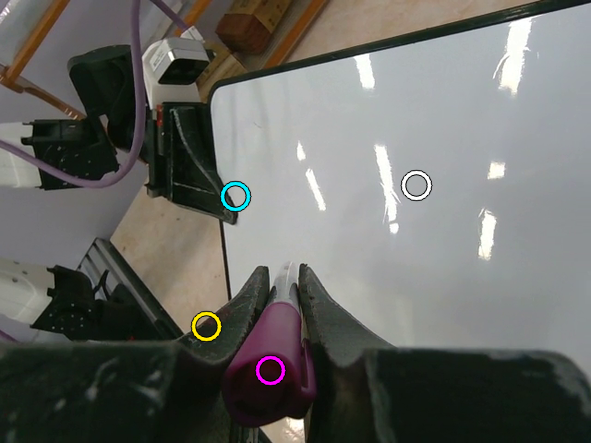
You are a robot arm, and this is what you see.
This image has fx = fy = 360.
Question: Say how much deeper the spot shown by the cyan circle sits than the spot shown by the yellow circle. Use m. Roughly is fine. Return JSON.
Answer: {"answer_m": 0.26}

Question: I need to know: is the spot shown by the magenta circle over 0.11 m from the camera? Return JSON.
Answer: {"answer": false}

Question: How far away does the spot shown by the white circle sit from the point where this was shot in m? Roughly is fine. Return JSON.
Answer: {"answer_m": 0.22}

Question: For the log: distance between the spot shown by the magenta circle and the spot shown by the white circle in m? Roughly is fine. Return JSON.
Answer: {"answer_m": 0.18}

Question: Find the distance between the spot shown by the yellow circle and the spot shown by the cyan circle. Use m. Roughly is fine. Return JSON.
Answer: {"answer_m": 0.27}

